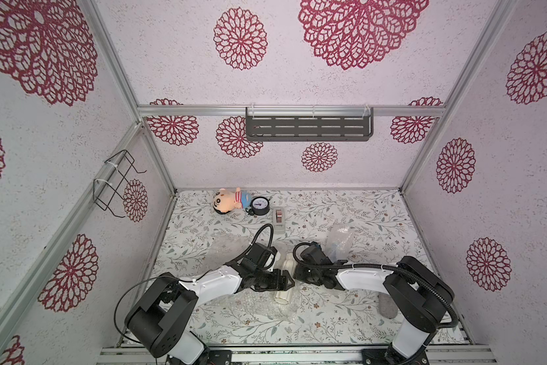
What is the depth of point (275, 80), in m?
0.88
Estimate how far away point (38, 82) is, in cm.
57.4
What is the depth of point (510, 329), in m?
0.70
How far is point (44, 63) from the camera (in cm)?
58.6
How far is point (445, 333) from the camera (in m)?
0.82
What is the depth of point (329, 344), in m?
0.79
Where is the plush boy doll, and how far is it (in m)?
(224, 201), 1.083 m
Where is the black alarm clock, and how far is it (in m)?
(259, 205), 1.140 m
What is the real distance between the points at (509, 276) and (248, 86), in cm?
103.7
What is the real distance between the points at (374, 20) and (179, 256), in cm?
106.7
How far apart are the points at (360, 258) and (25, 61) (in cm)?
112.6
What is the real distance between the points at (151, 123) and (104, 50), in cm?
27.7
